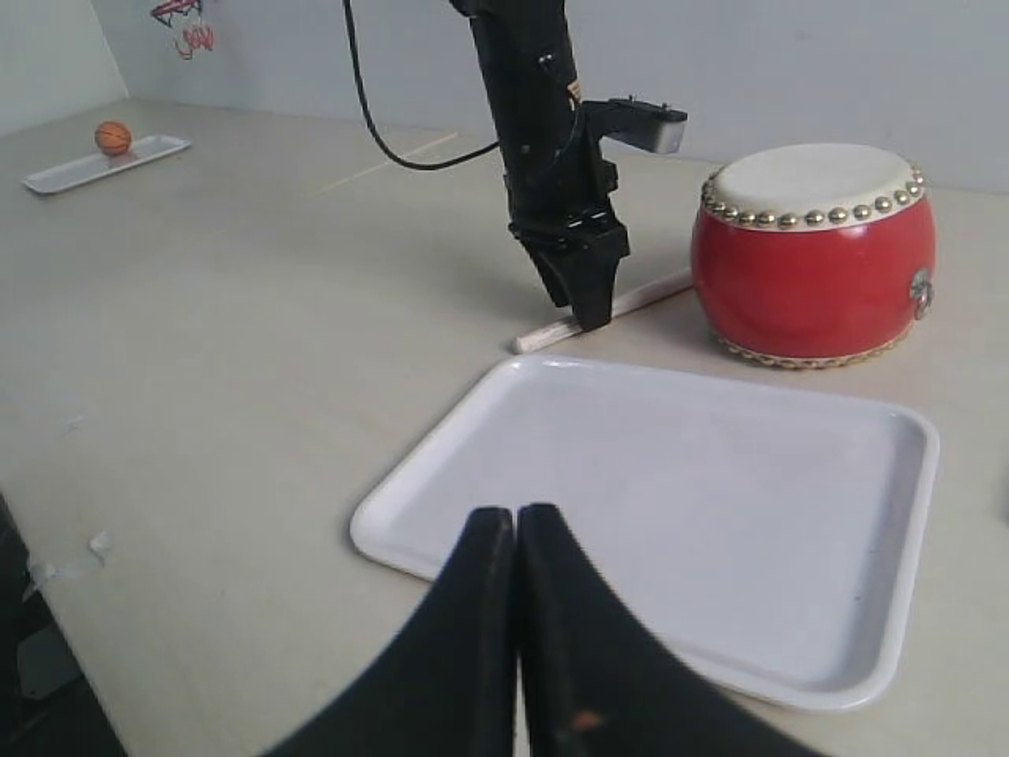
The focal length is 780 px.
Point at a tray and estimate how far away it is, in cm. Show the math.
Position in the image: (751, 513)
Opposite edges: (397, 467), (915, 570)
Size in pixels = √((915 − 397)² + (570 − 467)²) = 528 px
True size ≈ 26.5 cm
Depth = focal length × true size / size in pixels = 780 × 26.5 / 528 = 39.1 cm
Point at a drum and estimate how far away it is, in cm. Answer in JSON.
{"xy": [814, 237], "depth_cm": 42.7}
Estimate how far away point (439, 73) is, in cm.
106.7
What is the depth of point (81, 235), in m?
0.972
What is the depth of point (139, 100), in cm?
176.4
